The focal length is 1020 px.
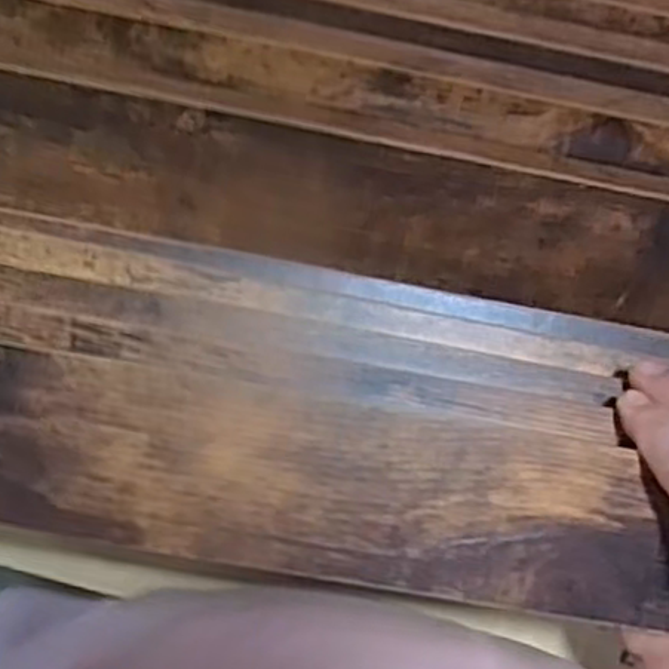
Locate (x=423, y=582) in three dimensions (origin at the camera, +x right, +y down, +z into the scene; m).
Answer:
(0.030, 0.083, 0.338)

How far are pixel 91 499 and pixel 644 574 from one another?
0.19 meters

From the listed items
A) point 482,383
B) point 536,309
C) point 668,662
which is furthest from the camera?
point 536,309

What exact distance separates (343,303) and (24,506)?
0.14 metres

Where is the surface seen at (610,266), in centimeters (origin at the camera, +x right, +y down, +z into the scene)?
(10.8, -2.7, 39.2)

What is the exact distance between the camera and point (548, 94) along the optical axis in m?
0.37

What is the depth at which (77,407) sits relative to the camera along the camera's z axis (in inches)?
13.33

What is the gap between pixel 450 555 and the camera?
33.9 centimetres

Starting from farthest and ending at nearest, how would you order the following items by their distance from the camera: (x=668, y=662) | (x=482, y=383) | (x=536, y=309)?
(x=536, y=309)
(x=482, y=383)
(x=668, y=662)

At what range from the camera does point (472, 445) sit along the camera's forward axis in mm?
341

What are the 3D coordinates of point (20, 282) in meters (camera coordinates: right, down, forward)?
(-0.112, -0.018, 0.370)

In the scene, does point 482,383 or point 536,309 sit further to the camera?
point 536,309

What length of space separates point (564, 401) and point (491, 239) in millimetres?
70

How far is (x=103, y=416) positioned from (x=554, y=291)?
0.594ft

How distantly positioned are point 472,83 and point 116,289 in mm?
149

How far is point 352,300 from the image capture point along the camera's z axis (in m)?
0.39

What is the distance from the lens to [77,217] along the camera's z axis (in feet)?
1.32

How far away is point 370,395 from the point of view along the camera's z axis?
0.35m

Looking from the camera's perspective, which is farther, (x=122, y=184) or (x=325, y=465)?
(x=122, y=184)

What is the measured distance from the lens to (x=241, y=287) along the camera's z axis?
387 millimetres

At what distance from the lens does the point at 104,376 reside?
1.113 ft

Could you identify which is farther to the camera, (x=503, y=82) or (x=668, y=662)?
(x=503, y=82)

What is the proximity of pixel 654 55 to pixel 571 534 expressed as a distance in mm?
176
